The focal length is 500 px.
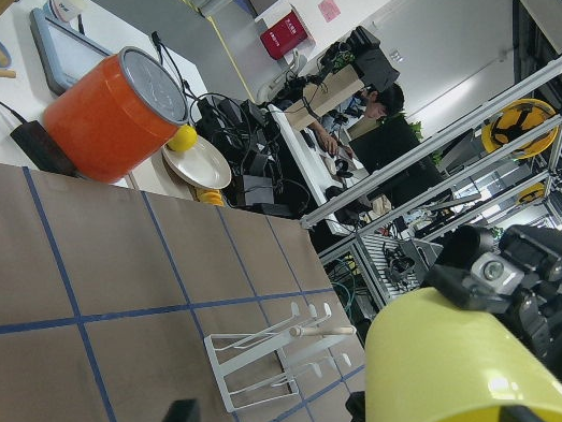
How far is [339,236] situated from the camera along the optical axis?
210.4cm

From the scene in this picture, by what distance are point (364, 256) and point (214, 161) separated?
37.56 inches

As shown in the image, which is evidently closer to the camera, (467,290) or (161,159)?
(467,290)

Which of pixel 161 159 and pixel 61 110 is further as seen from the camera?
pixel 161 159

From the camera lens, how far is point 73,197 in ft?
2.574

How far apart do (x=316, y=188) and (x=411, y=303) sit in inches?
76.34

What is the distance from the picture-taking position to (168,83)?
3.210ft

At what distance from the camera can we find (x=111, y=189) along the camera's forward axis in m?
0.871

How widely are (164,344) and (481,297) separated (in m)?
0.662

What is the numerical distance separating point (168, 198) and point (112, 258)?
0.822ft

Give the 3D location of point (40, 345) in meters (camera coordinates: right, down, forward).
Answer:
(-0.283, 0.158, 0.597)

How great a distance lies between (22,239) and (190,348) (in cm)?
30.7

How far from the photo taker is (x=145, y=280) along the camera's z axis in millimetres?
816

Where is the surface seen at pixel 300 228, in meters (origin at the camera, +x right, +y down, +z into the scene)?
(0.060, 0.054, 1.547)

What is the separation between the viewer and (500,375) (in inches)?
5.48

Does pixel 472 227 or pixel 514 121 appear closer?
pixel 472 227

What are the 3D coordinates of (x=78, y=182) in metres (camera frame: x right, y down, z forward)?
(-0.320, -0.046, 0.813)

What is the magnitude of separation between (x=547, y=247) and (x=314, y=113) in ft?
7.433

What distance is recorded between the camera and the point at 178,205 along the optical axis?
1.024 m

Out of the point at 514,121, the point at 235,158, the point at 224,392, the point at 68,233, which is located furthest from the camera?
the point at 514,121

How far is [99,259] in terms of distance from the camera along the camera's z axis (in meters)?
0.754

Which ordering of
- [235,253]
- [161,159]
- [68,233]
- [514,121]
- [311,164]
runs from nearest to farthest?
[68,233] → [235,253] → [161,159] → [514,121] → [311,164]

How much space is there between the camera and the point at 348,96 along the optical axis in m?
2.395
